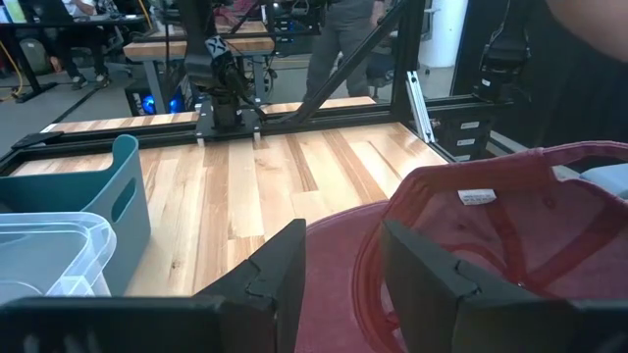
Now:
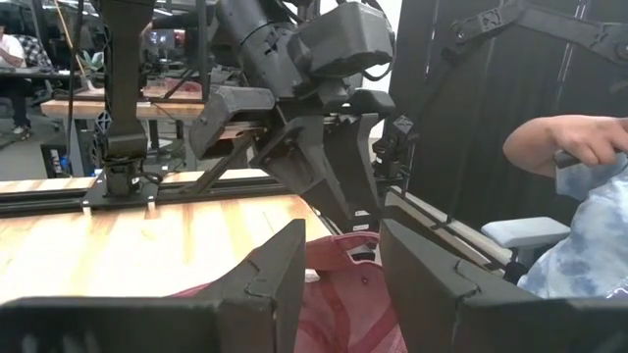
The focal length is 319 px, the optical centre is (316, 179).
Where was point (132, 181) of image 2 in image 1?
[237, 113]
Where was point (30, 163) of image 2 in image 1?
[117, 107]
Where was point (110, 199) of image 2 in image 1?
[218, 131]
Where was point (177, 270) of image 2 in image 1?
[301, 196]
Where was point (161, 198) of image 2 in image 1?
[265, 129]
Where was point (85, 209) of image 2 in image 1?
[199, 140]
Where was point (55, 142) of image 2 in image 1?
[137, 86]
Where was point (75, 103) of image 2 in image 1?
[152, 44]
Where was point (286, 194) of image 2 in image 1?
[386, 123]
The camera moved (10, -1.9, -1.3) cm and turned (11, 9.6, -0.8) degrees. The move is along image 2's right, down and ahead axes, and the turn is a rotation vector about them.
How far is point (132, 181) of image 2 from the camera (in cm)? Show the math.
In image 1: (237, 113)
Lens distortion: small
Corrected for the turn = (237, 113) rotated by (-11, -9.6, 0.8) degrees = (180, 172)
Disparity in x = 180 − 132 = 48 px
Pixels from centre = 180 − 316 = -136 px
Depth = (focal length × move right − pixels from centre × move ahead) / disparity = (319 × 10 − (-136) × (-1.3)) / 48 = (3190 − 176.8) / 48 = 3013.2 / 48 = 62.8 cm
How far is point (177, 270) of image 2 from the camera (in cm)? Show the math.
In image 1: (301, 196)
Lens distortion: small
Corrected for the turn = (301, 196) rotated by (-11, -9.6, 0.8) degrees = (244, 259)
Disparity in x = 244 − 177 = 67 px
Pixels from centre = 244 − 316 = -72 px
Depth = (focal length × move right − pixels from centre × move ahead) / disparity = (319 × 10 − (-72) × (-1.3)) / 67 = (3190 − 93.6) / 67 = 3096.4 / 67 = 46.2 cm
